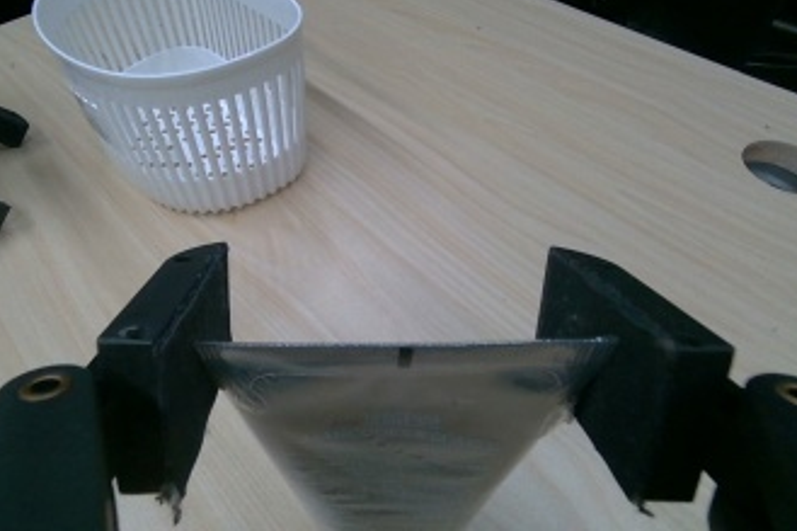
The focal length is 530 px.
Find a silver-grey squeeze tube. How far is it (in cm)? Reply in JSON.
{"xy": [396, 427], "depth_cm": 7.4}
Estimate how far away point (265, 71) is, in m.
0.256
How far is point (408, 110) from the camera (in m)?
0.379
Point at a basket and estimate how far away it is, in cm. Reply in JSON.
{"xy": [173, 32], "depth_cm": 37.3}
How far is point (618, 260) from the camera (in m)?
0.288
